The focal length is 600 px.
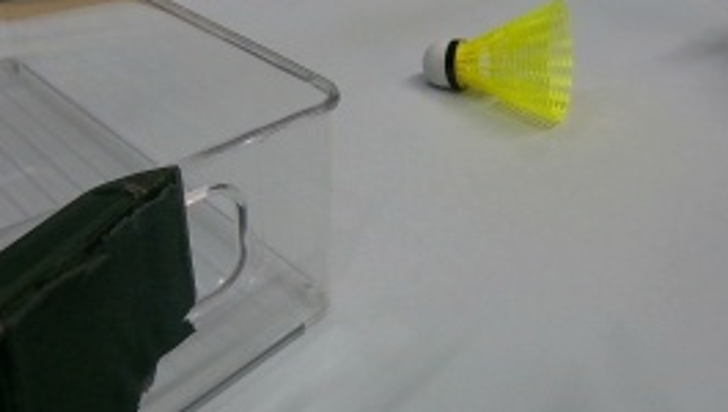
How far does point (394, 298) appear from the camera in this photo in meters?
0.209

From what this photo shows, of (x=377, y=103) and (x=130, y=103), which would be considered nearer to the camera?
(x=130, y=103)

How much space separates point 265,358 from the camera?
0.615 feet

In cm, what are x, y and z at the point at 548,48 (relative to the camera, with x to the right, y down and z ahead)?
(9.5, -8.1, 29.4)

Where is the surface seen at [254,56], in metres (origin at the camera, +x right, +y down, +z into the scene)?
(-0.032, -0.044, 0.177)

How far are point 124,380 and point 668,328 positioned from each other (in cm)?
18.4

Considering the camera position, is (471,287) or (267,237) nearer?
(267,237)

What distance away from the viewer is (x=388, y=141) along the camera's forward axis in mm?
291

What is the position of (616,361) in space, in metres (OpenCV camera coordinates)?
(0.082, 0.051, 0.189)

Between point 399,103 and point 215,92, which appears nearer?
point 215,92

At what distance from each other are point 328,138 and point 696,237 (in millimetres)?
174

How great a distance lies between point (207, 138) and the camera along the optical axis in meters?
0.218

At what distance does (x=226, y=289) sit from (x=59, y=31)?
187mm

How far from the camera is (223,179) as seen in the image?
14.3 centimetres

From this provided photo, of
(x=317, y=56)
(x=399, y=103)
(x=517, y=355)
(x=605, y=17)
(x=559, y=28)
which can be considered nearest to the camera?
(x=517, y=355)

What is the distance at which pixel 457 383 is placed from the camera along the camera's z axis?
0.182m

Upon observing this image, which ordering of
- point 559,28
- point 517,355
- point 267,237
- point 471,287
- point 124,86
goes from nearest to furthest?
point 267,237 < point 517,355 < point 471,287 < point 124,86 < point 559,28

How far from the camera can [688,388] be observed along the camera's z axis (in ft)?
0.594

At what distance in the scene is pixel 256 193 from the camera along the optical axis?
152mm

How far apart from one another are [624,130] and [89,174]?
262mm

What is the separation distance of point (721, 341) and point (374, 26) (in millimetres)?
299

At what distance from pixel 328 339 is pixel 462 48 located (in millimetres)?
193

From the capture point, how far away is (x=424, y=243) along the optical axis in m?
0.232
